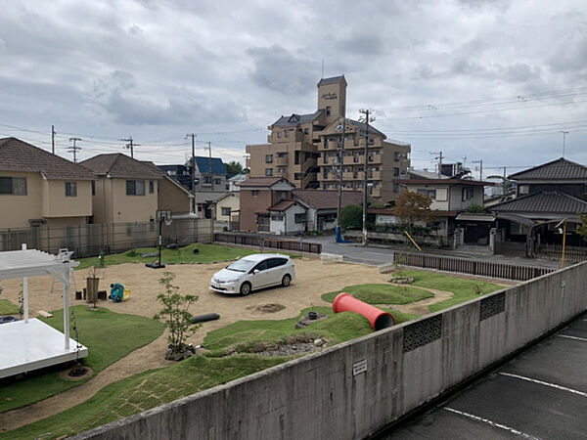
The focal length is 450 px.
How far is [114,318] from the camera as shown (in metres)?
14.4

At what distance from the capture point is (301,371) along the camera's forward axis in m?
6.20

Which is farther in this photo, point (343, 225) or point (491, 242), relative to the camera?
point (343, 225)

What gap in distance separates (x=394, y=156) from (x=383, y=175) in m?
4.60

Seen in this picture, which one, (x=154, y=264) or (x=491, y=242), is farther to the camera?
(x=491, y=242)

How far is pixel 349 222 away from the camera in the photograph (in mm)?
44219

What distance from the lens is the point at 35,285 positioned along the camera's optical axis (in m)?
19.7

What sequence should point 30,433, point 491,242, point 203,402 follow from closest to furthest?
point 203,402 < point 30,433 < point 491,242

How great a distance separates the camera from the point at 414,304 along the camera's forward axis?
55.0 feet

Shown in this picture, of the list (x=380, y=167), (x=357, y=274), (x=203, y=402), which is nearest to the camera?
(x=203, y=402)

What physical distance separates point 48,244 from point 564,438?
28176mm

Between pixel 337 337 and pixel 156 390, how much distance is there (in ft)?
13.7

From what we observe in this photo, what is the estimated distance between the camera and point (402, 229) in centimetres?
3972

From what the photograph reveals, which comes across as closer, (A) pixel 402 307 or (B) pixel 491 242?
(A) pixel 402 307

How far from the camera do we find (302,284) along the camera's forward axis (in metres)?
20.9

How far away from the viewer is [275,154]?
68.8 meters

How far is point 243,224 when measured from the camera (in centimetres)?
5144

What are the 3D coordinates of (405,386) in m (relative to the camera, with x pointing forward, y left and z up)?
(7.99, -2.01, -2.99)

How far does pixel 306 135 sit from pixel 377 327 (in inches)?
2409

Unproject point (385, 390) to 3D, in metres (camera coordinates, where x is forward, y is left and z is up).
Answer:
(7.57, -1.57, -2.90)

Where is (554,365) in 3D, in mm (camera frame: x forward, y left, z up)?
(10852, -6356, -3542)

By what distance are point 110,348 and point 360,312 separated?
653cm

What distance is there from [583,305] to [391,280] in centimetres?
803
